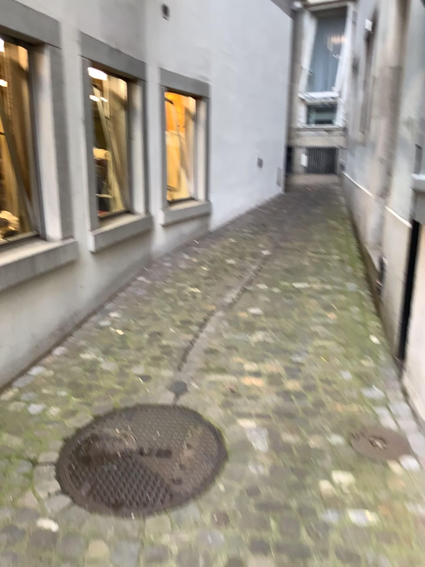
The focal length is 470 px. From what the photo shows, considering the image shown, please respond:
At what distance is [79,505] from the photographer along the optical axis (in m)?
1.82

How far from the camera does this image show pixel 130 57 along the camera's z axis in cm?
372

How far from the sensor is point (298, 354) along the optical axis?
295 cm

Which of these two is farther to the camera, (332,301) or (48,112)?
(332,301)

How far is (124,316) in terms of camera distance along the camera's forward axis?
138 inches

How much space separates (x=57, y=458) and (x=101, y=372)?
740 mm

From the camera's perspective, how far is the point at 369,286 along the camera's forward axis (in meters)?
4.05

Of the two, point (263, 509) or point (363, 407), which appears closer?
point (263, 509)

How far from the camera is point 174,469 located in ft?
6.59

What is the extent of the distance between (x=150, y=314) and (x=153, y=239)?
1.18m

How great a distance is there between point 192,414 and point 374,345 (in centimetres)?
136

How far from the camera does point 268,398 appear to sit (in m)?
2.50

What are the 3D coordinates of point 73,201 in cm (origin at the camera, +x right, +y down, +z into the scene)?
(-89, -49, 301)

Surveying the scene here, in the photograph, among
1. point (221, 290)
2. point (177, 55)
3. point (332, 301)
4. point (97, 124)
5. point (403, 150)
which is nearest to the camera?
point (403, 150)

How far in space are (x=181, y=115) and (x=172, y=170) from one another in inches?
23.5

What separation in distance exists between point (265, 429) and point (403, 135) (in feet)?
7.15

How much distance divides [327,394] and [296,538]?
982mm

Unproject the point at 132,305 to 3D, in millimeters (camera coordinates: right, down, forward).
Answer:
(-623, 224, 3693)

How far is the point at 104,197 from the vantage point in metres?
3.64

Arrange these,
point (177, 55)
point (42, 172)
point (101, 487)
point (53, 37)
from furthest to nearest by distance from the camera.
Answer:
point (177, 55) → point (42, 172) → point (53, 37) → point (101, 487)

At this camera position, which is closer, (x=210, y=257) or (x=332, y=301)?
(x=332, y=301)

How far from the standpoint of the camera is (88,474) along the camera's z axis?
198cm

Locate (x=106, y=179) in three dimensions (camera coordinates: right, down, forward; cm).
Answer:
(-82, -76, 365)
